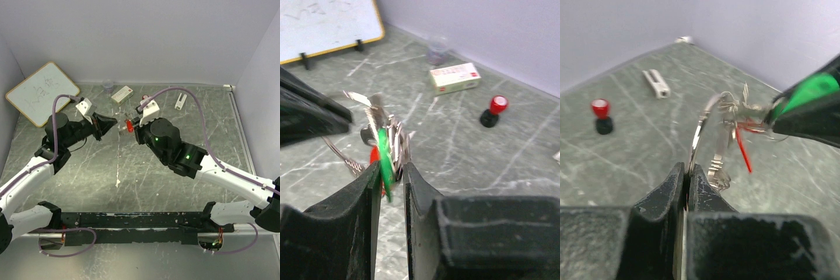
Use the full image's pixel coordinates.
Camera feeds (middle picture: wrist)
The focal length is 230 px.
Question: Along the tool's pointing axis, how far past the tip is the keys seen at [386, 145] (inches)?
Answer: Roughly 0.3 in.

